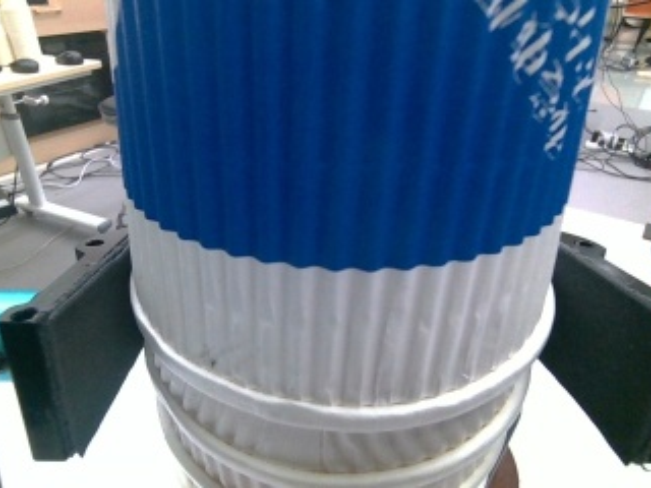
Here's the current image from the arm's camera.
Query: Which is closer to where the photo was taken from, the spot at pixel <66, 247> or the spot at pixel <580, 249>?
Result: the spot at pixel <580, 249>
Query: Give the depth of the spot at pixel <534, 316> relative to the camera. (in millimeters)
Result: 59 mm
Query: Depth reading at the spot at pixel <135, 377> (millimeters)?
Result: 314 mm
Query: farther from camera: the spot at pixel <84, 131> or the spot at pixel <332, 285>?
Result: the spot at pixel <84, 131>
